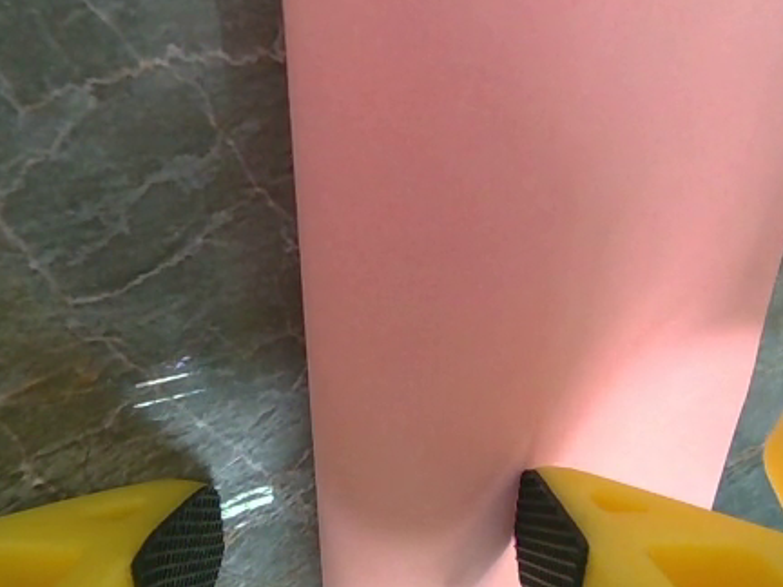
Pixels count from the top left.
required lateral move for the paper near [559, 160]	Right
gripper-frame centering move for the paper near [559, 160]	Right 0.024 metres / up 0.043 metres
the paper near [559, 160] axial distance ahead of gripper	0.012 metres
